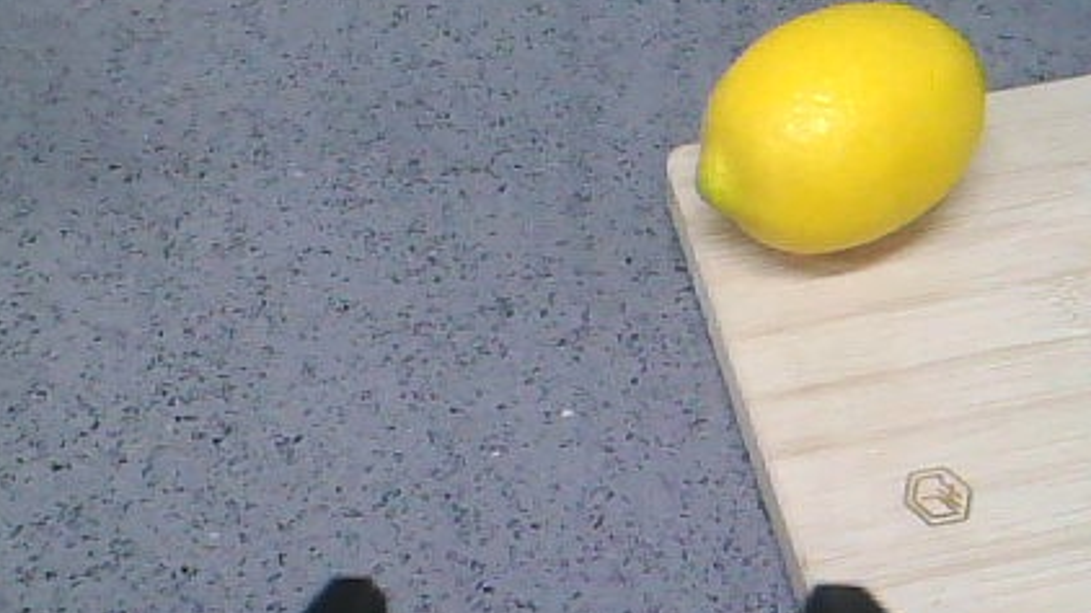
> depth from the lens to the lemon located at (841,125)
The camera is 33.3 cm from the lemon located at (841,125).
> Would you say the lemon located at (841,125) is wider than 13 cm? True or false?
False
